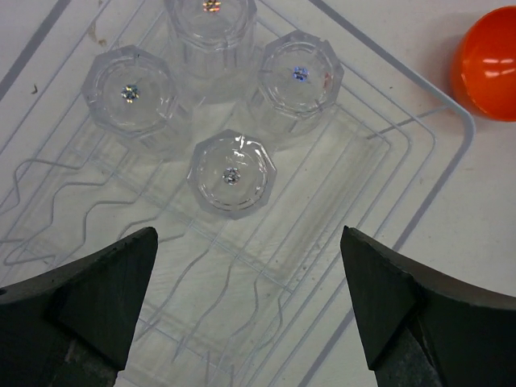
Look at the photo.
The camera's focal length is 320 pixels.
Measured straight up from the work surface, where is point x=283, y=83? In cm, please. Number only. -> 10.8
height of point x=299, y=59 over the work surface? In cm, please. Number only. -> 10.7
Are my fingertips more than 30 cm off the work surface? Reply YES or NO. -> NO
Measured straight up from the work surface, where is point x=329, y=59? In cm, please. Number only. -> 10.8
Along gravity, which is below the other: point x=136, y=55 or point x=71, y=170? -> point x=71, y=170
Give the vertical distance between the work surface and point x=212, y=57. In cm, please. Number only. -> 10.2
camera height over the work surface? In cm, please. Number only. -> 34.2
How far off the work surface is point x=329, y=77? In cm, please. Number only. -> 10.8
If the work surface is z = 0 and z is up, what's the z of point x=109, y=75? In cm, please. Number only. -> 10.9
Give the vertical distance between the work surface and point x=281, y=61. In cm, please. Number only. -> 10.8
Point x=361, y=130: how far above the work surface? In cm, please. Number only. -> 0.0
